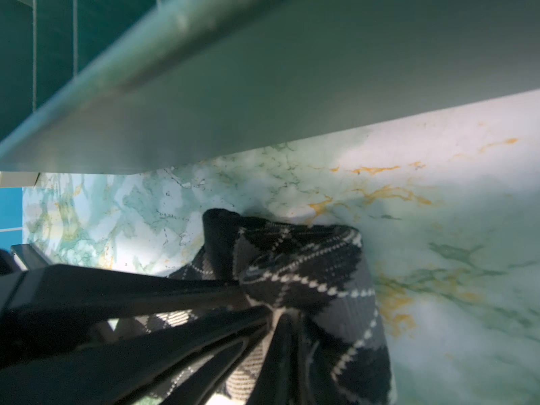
I'd like to know the distance between the spot at pixel [298, 192] and the socks at pixel [301, 273]. (Unit: millimeters) Format: JSON
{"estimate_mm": 44}

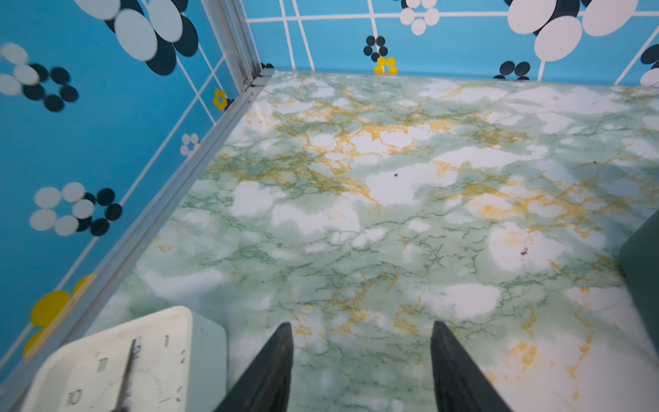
I'd like to know the distance between the white clock at pixel [119, 383] and the spot at pixel [310, 74]. (Unit: millimeters) Format: JSON
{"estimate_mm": 382}

